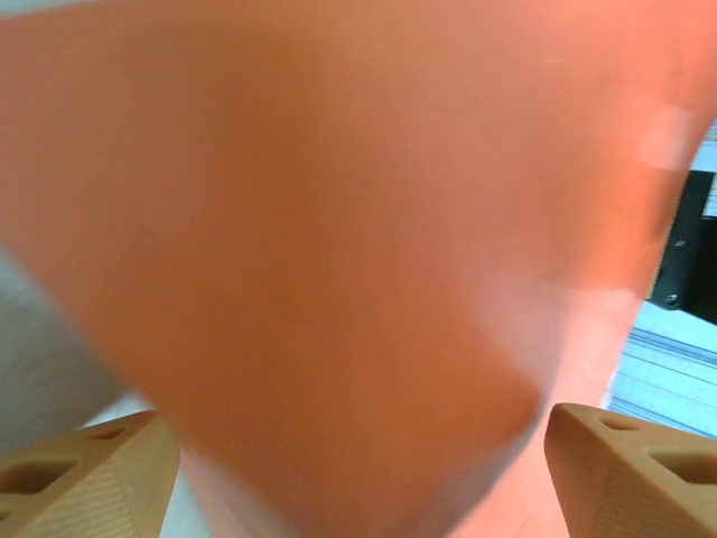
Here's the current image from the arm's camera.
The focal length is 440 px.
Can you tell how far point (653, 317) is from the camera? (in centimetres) Around 63.4 centimetres
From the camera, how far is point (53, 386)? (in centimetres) Around 8.8 centimetres
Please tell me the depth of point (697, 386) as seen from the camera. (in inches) Around 24.0 inches
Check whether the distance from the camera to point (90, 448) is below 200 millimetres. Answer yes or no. Yes
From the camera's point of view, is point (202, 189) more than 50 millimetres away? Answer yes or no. Yes
